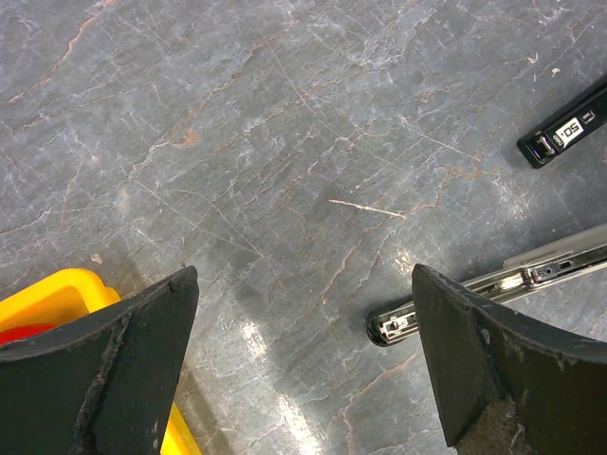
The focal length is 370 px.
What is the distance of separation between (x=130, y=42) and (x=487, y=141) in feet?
1.103

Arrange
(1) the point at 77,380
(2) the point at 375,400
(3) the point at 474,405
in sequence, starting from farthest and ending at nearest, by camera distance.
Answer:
(2) the point at 375,400 → (3) the point at 474,405 → (1) the point at 77,380

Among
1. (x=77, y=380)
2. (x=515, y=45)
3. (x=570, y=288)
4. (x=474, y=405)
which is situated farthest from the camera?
(x=515, y=45)

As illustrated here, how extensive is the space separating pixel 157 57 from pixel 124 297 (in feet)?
0.693

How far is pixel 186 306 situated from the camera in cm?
13.5

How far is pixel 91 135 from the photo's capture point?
0.317m

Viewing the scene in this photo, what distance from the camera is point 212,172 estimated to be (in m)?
0.320

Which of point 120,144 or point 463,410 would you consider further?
point 120,144

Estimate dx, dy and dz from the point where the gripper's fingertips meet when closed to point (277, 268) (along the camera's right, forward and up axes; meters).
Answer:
(-0.025, 0.166, -0.015)

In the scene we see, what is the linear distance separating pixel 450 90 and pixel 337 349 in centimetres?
25.6

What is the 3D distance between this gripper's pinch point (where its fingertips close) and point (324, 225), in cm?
17.5

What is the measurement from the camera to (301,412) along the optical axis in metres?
0.303

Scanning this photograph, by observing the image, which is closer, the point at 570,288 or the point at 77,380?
the point at 77,380

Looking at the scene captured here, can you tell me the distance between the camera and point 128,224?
0.310 metres

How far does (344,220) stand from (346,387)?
14.0cm

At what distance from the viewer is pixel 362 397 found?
30.7 centimetres

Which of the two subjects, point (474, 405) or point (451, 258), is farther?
point (451, 258)

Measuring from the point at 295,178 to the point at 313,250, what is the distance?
65 mm

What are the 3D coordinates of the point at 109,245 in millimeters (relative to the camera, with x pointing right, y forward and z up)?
(-166, 307, -15)

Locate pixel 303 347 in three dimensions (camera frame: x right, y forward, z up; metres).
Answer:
(-0.005, 0.309, -0.099)

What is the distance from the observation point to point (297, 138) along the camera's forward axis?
32.9 cm

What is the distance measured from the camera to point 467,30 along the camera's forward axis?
0.353m

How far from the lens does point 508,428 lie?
7.8 cm

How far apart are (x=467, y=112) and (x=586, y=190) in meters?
0.133

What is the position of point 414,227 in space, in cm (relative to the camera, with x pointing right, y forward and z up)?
(9.3, 32.7, 0.1)

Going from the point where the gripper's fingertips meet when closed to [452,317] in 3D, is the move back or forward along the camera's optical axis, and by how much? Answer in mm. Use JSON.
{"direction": "back", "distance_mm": 43}

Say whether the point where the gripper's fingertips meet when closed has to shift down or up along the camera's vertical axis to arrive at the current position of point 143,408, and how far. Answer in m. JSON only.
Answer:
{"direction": "down", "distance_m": 0.030}
